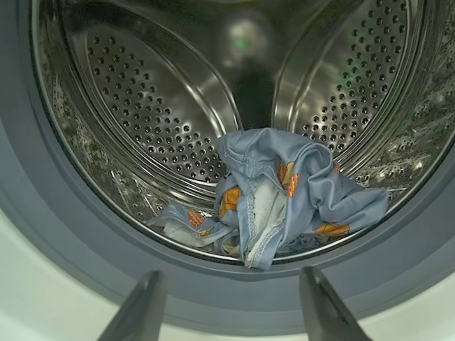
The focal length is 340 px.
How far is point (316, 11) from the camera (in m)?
0.434
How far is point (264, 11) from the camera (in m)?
0.429
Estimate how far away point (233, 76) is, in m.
0.470
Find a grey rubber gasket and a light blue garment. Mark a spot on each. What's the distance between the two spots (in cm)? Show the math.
Grey rubber gasket: at (229, 300), depth ≈ 25.6 cm
Light blue garment: at (291, 204), depth ≈ 27.7 cm
Gap across the image ≈ 8.9 cm
Depth gap = 27.7 - 25.6 = 2.1 cm
Total distance = sqrt(gap across the image^2 + depth gap^2) = sqrt(8.9^2 + 2.1^2) = 9.1 cm
